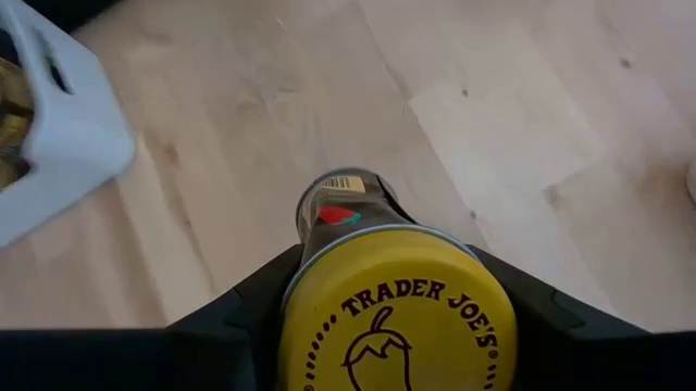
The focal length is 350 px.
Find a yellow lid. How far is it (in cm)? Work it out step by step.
Location: (399, 325)
Opposite edges: (286, 310), (512, 310)
Span in pixels = 512 − 286 = 226 px
Real span ≈ 4.5 cm
Depth = focal length × real span / span in pixels = 350 × 4.5 / 226 = 7.0 cm
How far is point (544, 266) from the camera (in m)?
0.22
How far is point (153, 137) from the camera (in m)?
0.29
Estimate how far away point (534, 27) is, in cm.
24.0
